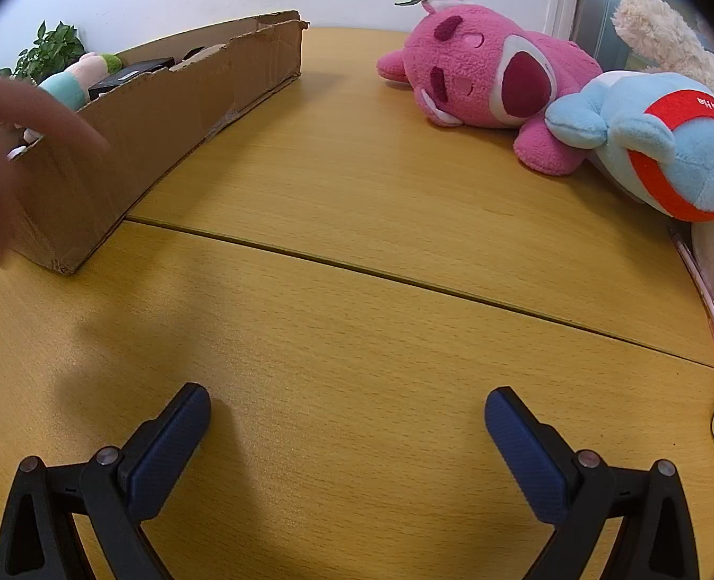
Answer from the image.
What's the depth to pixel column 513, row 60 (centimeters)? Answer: 16.9
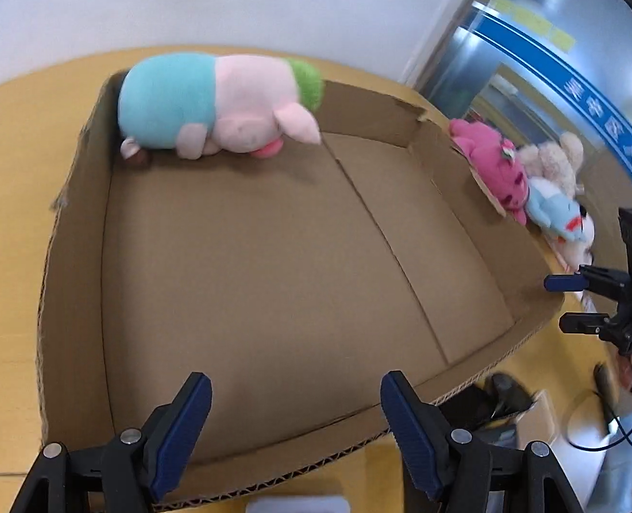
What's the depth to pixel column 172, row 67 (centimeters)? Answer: 17.1
